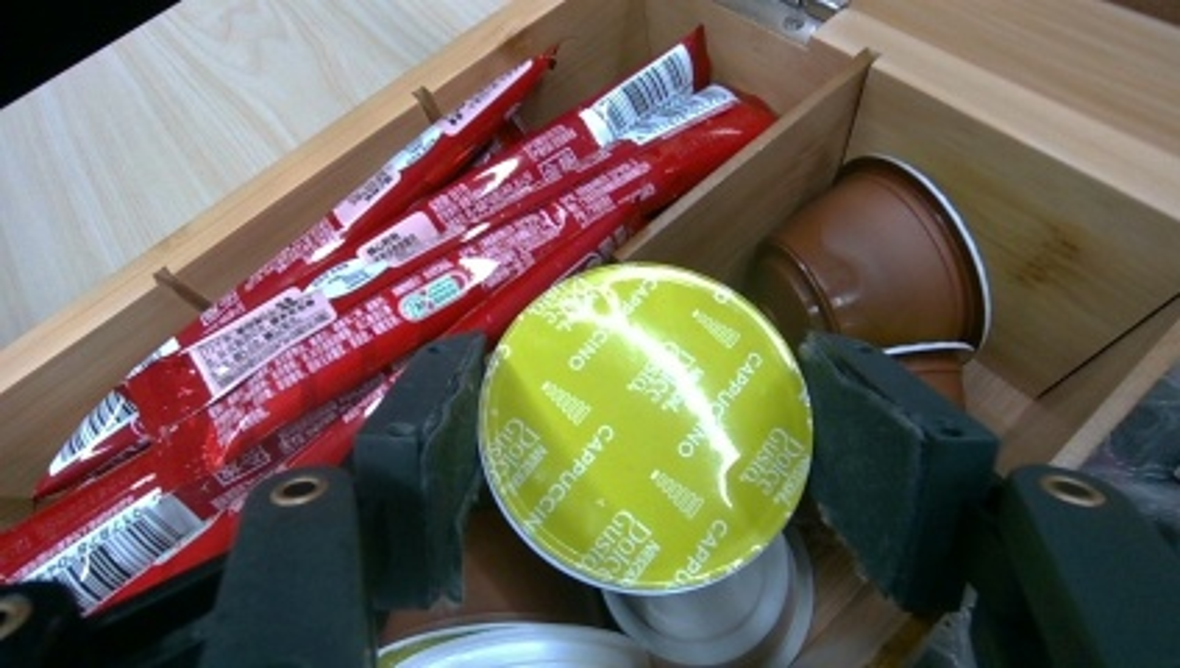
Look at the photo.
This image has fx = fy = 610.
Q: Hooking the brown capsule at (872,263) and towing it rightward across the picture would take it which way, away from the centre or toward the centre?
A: Away from the centre.
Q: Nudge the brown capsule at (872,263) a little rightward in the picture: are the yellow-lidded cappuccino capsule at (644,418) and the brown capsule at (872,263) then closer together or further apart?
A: Further apart.
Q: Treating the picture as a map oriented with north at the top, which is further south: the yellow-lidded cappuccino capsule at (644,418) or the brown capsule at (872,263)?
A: The yellow-lidded cappuccino capsule.
